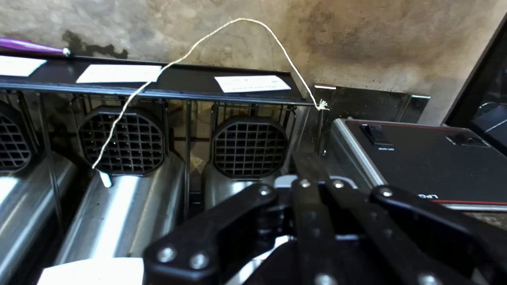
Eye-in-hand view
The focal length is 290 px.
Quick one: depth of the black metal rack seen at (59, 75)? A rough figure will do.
Around 36 centimetres

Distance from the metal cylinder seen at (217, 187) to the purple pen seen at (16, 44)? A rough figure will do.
Around 33 centimetres

